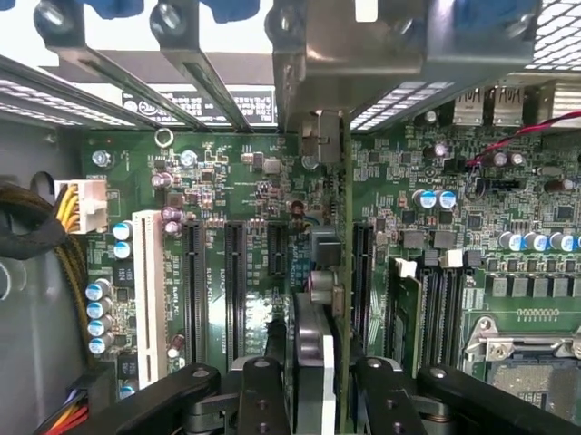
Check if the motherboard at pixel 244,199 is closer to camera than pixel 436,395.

no

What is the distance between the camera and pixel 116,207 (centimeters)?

about 17.2 cm

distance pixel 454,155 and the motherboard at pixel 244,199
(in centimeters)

about 10.4 cm

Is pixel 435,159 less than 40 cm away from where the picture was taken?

yes

